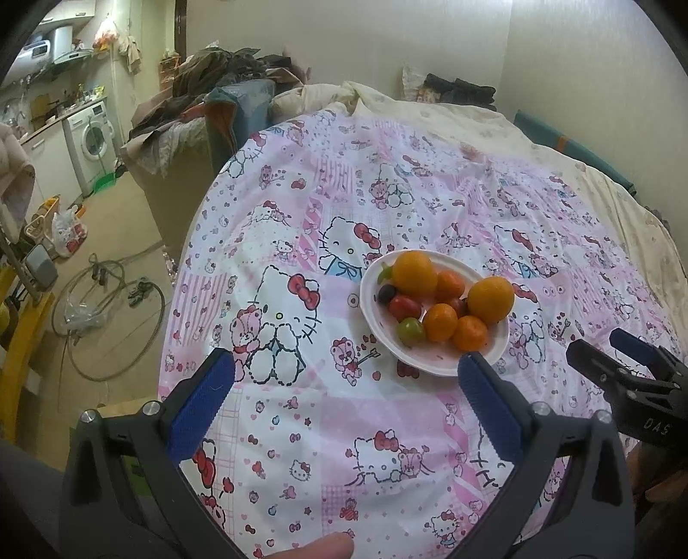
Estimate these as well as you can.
1. depth of the point at 476,372
Measure in inches. Reply in plain English.
3.5 inches from the camera.
2. The point at 395,489 — depth (inches)? Reply in plain English.
It's about 6.6 inches away.
3. For this image, determine the depth of the point at 221,92. Measure in inches. Reply in plain English.
13.5 inches or so.
4. What's the z-distance of the point at 214,439 from the camera (inches)? Reply in plain English.
Roughly 7.0 inches.
